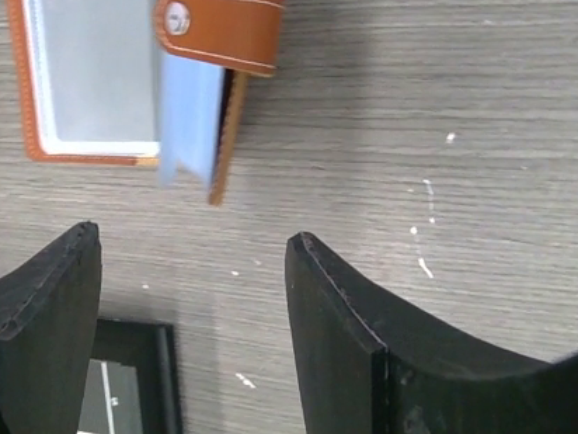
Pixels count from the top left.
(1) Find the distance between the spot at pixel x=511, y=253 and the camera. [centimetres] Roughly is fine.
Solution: 24cm.
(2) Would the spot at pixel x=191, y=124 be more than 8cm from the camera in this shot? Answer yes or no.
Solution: Yes.
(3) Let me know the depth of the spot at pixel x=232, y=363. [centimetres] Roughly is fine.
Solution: 28cm.
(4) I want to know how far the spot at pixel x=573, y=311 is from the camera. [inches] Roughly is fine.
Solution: 9in.
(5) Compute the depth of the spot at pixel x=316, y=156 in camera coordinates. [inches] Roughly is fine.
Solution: 10in.
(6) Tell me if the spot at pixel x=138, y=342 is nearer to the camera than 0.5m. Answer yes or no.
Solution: Yes.
